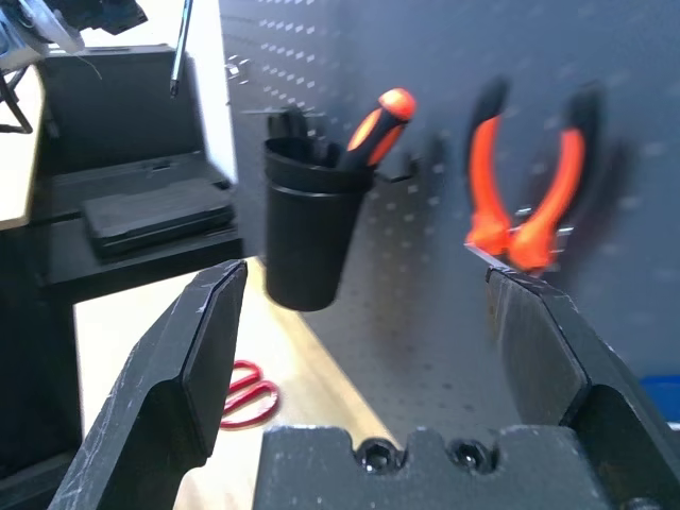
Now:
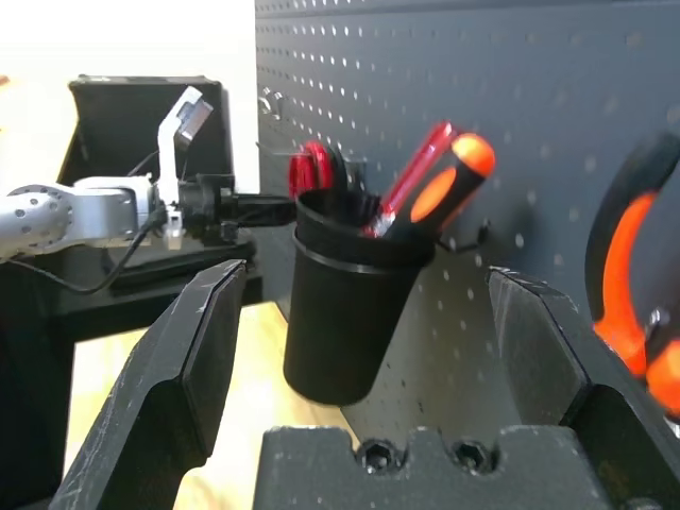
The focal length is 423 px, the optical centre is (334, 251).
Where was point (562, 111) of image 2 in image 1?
[457, 64]
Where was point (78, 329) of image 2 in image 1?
[73, 293]
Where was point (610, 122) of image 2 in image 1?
[486, 71]
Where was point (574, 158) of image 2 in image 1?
[466, 100]
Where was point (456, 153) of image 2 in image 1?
[379, 101]
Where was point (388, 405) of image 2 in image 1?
[355, 324]
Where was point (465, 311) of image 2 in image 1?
[405, 232]
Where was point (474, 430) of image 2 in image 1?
[418, 327]
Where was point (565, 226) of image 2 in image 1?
[464, 153]
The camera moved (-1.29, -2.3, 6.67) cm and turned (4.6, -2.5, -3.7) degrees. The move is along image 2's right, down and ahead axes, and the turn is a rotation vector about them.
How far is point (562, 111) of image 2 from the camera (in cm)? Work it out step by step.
In image 1: (457, 64)
Lens distortion: small
With the camera's turn undone = (457, 64) rotated by (-4.6, 2.5, 3.7) degrees = (484, 110)
Shift in x = 484 - 562 = -78 px
Pixels from centre = 484 - 334 = 150 px
Depth = (focal length · move right - pixels from centre · move ahead) / shift = (423 · (-1.29) - 150 · 6.67) / (-78) = (-545.67 - 1000.5) / (-78) = -1546.17 / (-78) = 19.8 cm
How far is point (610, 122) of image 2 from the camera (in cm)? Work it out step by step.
In image 1: (486, 71)
Lens distortion: small
With the camera's turn undone = (486, 71) rotated by (-4.6, 2.5, 3.7) degrees = (513, 118)
Shift in x = 513 - 610 = -97 px
Pixels from centre = 513 - 334 = 179 px
Depth = (focal length · move right - pixels from centre · move ahead) / shift = (423 · (-1.29) - 179 · 6.67) / (-97) = (-545.67 - 1193.93) / (-97) = -1739.6 / (-97) = 17.9 cm
